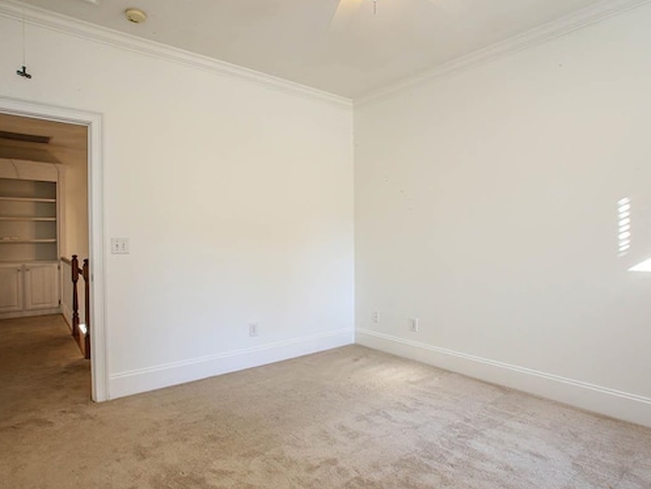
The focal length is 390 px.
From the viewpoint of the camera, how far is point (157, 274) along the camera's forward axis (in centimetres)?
313

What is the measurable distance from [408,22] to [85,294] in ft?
12.6

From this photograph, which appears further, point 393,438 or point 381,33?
point 381,33

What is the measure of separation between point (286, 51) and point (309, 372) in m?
2.76

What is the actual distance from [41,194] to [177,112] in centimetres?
491

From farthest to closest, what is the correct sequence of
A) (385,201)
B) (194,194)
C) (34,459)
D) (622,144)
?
(385,201), (194,194), (622,144), (34,459)

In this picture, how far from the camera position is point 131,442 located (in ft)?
7.49

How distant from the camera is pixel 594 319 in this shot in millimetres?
2731

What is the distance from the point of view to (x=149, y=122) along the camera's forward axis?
3077mm

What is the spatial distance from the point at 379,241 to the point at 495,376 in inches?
66.8

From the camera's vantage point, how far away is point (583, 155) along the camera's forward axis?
9.06 feet

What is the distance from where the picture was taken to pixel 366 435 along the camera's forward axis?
2374 mm

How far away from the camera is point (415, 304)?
384 cm

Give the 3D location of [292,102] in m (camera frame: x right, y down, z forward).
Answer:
(-0.34, -1.43, 3.96)

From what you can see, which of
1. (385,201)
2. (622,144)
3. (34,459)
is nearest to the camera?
(34,459)

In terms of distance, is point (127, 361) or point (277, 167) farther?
point (277, 167)

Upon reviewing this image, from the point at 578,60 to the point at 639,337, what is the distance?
6.27 feet

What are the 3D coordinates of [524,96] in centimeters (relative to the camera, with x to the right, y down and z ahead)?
(153, -114, 306)

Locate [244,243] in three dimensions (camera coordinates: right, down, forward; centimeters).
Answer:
(-76, -1, 363)

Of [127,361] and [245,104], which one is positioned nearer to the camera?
[127,361]

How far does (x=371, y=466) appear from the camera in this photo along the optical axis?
2.06m

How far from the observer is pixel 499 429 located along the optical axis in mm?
2467

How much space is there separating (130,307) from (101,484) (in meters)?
1.38
